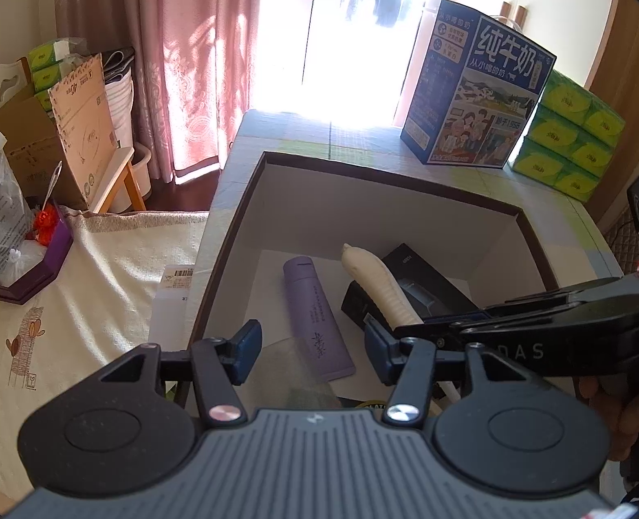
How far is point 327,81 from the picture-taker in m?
1.376

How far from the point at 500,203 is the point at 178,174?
1.558 m

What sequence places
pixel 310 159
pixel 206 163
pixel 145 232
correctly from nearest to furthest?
pixel 310 159, pixel 145 232, pixel 206 163

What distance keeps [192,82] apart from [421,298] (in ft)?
4.571

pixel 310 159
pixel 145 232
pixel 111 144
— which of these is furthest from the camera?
pixel 111 144

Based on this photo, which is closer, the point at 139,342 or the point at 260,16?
the point at 139,342

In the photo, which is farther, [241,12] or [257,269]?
[241,12]

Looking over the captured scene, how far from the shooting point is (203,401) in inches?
2.53

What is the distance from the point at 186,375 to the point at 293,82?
1.550m

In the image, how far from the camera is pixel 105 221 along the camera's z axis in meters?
0.642

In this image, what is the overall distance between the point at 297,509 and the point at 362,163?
0.455 meters

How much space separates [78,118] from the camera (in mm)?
609

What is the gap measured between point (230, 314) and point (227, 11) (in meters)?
1.303

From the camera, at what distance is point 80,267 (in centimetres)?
55.0

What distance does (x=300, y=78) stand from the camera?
4.367ft

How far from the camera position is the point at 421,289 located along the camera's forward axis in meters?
0.255

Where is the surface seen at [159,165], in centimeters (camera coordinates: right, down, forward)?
(-81.2, -47.7, 134.4)

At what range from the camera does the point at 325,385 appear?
23.0 centimetres

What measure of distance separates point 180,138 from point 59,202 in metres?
0.810

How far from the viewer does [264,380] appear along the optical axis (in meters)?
0.224

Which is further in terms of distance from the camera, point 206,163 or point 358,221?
point 206,163

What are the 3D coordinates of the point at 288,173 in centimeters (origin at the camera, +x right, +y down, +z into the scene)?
(-2.5, -6.9, 23.8)

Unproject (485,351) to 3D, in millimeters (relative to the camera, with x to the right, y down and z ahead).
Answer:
(52, 29, 83)
